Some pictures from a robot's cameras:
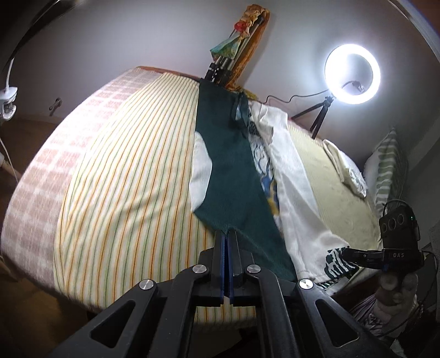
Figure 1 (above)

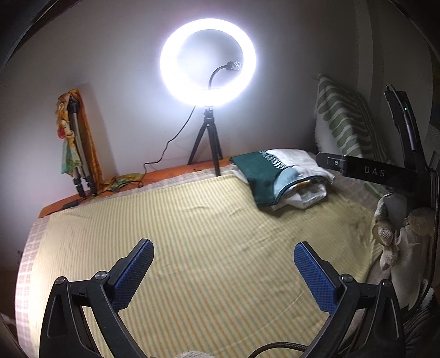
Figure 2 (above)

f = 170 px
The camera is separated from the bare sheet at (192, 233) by 13 inches.
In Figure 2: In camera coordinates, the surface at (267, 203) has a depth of 15 inches.
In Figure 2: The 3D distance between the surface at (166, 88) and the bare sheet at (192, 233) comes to 15 inches.
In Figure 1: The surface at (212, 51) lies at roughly 15 inches from the camera.
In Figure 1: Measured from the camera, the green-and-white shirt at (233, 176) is 10 inches away.
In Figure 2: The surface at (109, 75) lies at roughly 12 inches from the camera.
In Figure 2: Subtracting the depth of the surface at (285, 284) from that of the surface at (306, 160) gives 10 inches.
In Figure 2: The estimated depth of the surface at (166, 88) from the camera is 15 inches.
